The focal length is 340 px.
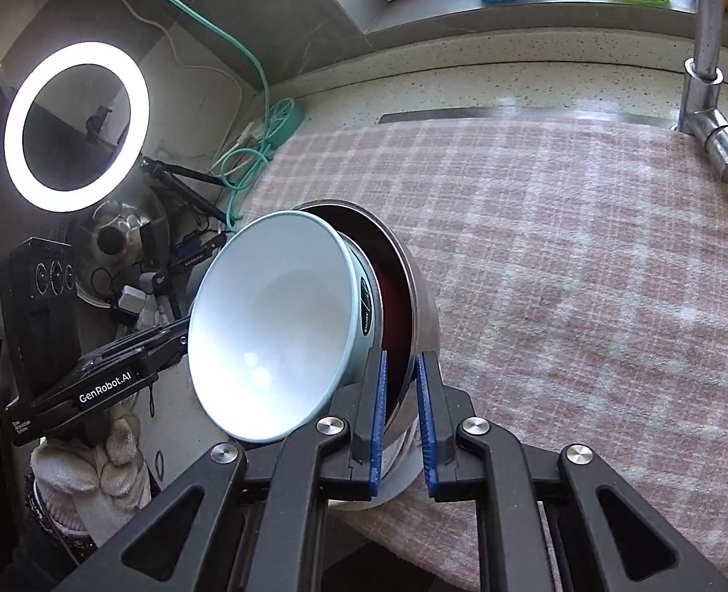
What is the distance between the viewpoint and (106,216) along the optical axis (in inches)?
25.18

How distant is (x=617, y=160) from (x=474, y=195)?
139 mm

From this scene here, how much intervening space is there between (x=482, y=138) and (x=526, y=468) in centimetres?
32.4

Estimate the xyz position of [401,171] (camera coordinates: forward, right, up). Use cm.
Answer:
(34.9, 3.9, 13.3)

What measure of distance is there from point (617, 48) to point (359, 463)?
0.467m

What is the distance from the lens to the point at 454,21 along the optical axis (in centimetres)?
33.2

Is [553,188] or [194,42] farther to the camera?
[194,42]

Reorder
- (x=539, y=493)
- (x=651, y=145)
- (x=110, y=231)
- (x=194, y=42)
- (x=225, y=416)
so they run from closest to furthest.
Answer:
(x=539, y=493) < (x=225, y=416) < (x=651, y=145) < (x=194, y=42) < (x=110, y=231)

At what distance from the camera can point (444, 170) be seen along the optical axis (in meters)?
0.317

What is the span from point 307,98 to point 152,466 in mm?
827

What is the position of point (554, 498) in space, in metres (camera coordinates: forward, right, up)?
(0.061, 0.043, -0.049)

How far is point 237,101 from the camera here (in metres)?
0.641

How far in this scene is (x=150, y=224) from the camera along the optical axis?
1.582 feet

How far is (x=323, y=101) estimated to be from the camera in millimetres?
564

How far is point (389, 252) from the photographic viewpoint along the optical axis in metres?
0.147

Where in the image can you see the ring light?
(77, 125)

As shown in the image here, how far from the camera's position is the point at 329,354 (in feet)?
0.509

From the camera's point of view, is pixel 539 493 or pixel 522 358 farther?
pixel 522 358
